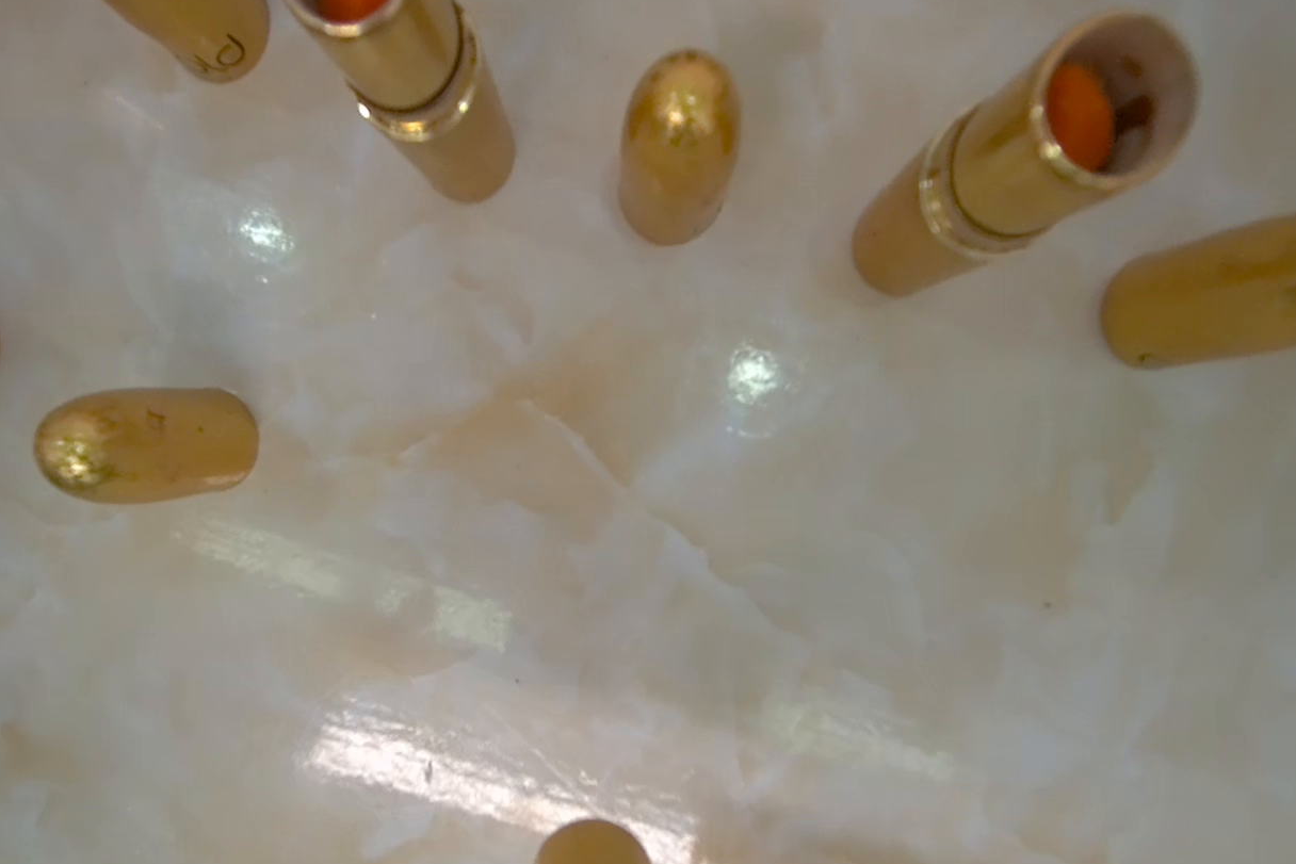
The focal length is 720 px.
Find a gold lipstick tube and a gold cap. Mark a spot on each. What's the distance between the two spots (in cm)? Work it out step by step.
Gold lipstick tube: at (992, 180), depth ≈ 8.7 cm
Gold cap: at (1277, 282), depth ≈ 9.9 cm
Offset in the image plane ≈ 4.8 cm
Depth offset = 9.9 − 8.7 = 1.2 cm
Distance = √(offset in the image plane² + depth offset²) = √(4.8² + 1.2²) = 4.9 cm
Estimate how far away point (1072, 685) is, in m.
0.139
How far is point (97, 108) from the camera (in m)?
0.138
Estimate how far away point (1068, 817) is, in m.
0.142
